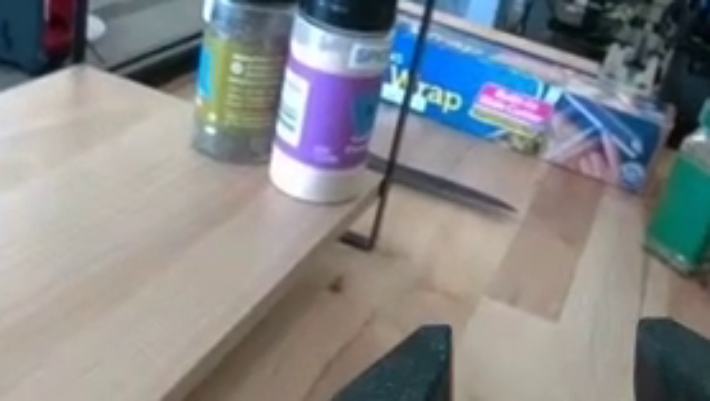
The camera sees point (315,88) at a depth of 39.1 cm.
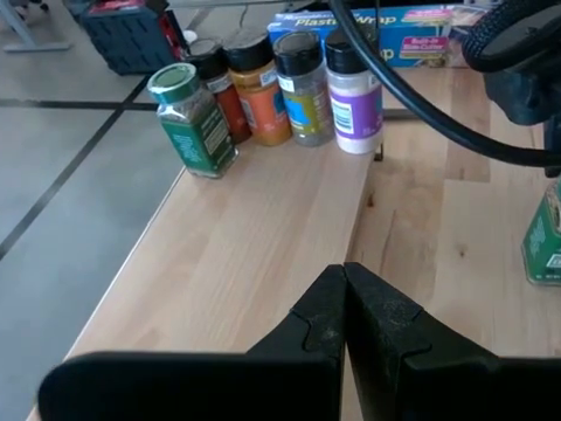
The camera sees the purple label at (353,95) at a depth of 31.8 cm.
